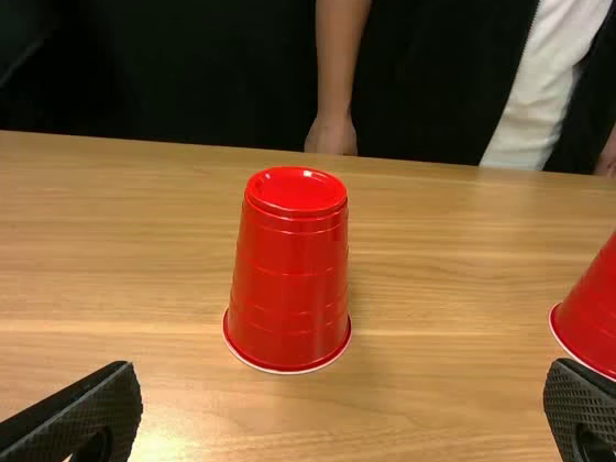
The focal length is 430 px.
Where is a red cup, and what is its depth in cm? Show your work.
Pixel: (286, 318)
Edges: (287, 167), (287, 372)
Span in the image = 372 - 167 = 205 px
Actual span ≈ 13.3 cm
Depth = focal length * actual span / span in the image = 430 * 13.3 / 205 = 27.9 cm
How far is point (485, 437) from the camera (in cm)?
25.9
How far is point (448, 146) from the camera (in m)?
0.657
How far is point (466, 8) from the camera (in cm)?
56.5
